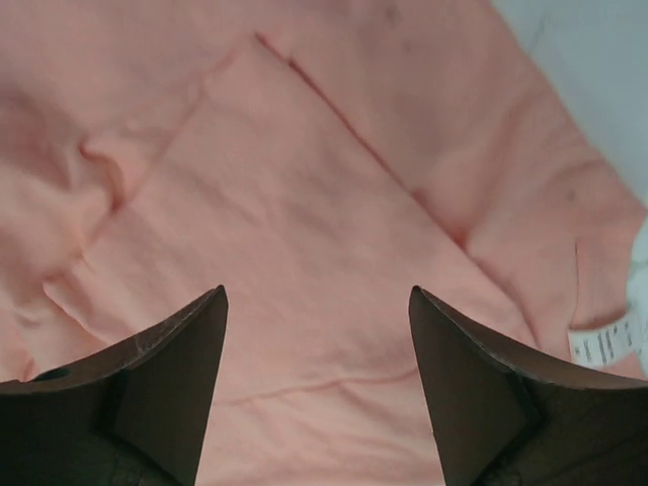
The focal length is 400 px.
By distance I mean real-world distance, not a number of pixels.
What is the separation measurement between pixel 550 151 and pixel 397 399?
6.23 inches

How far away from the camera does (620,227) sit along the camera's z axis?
182mm

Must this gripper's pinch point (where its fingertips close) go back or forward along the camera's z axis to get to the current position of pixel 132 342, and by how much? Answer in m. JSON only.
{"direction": "back", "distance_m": 0.054}

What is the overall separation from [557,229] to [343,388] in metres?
0.14

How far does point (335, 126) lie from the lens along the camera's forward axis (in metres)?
0.18

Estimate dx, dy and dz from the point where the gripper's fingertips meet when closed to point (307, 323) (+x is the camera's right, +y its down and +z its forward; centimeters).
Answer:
(-0.6, 2.3, 7.1)

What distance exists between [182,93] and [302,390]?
17.6 centimetres

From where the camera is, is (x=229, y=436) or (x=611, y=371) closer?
(x=611, y=371)

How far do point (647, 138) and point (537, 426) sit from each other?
0.546ft

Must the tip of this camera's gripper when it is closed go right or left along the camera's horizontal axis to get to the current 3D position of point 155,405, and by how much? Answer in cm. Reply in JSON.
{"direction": "left", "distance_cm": 3.5}

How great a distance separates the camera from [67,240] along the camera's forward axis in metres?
0.21

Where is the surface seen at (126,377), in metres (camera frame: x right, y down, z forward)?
(-0.037, 0.025, 0.075)

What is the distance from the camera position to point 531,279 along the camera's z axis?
7.76 inches

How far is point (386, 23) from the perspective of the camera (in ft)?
0.53

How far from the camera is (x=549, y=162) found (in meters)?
0.17

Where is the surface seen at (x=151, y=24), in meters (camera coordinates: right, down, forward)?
(-0.074, -0.094, 0.168)

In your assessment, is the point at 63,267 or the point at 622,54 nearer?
the point at 622,54

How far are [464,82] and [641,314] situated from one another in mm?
151

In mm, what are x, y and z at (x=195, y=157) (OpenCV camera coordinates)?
(-61, -42, 190)

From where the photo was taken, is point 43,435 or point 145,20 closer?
point 43,435

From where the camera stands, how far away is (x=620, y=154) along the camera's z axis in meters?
0.17

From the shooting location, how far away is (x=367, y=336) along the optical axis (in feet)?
0.72

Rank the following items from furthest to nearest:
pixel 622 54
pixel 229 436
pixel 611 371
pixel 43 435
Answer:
pixel 229 436 → pixel 611 371 → pixel 622 54 → pixel 43 435

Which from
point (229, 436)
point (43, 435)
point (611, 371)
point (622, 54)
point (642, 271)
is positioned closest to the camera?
point (43, 435)

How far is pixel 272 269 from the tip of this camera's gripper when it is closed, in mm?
65

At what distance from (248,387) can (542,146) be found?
0.667 feet

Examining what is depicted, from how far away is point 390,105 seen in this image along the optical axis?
172 mm
